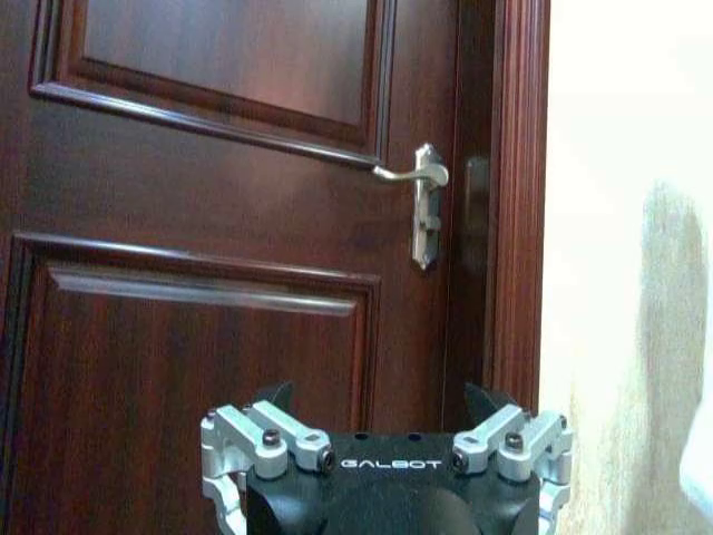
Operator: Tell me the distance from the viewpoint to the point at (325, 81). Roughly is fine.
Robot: Its depth is about 21 in.
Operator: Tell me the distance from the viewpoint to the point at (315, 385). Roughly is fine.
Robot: Its depth is about 20 in.
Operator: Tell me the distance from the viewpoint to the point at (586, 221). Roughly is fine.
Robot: Its depth is about 22 in.
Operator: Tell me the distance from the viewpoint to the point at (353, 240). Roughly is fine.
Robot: Its depth is about 21 in.
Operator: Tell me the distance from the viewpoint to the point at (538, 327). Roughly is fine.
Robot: Its depth is about 19 in.
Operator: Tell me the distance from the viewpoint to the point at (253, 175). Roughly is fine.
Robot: Its depth is about 19 in.
